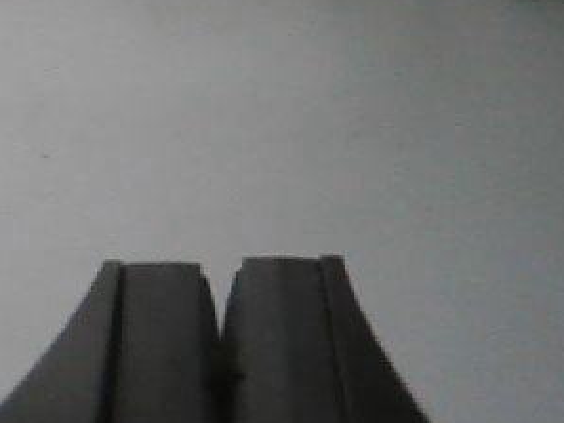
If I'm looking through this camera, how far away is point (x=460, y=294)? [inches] 69.3 in
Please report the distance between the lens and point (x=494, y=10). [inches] 128.0 in
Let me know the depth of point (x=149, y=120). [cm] 238.5 cm
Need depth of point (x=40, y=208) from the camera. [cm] 198.4 cm
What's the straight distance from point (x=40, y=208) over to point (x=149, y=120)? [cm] 49.1 cm
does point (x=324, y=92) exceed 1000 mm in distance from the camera yes
